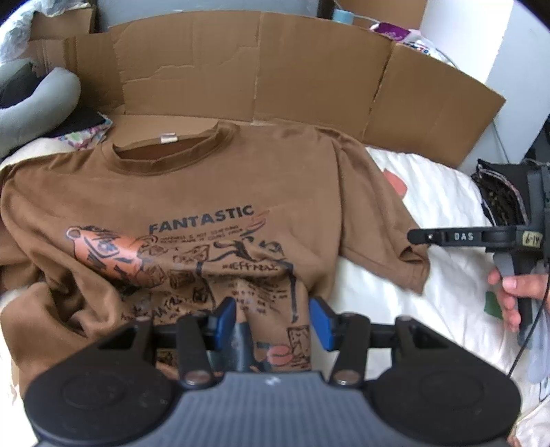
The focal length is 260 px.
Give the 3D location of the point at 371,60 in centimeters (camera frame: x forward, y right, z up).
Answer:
(31.7, 16.4, 28.7)

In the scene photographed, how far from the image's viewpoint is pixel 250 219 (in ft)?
0.898

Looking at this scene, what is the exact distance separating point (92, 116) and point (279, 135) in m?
0.388

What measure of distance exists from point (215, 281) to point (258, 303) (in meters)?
0.037

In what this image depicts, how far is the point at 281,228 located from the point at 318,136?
20.6cm

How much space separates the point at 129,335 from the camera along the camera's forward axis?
0.268 feet

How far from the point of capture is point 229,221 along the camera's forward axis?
270 mm

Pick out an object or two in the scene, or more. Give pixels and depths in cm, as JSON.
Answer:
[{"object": "brown T-shirt", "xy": [192, 192], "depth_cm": 28.8}, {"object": "sleeve", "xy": [381, 220], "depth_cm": 29.0}]

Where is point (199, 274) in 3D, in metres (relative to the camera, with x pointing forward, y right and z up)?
(0.179, -0.053, -0.029)

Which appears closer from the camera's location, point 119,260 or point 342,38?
point 119,260

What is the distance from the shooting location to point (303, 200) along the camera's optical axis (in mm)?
293

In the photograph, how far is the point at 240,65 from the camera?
37.6cm

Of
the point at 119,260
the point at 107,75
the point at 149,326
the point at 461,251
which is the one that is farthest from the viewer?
the point at 107,75

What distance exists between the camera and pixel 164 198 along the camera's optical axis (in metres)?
0.277

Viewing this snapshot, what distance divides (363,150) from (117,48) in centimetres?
52.6

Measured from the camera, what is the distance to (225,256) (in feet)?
0.627

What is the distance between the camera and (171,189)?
287mm

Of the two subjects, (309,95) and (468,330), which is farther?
(309,95)
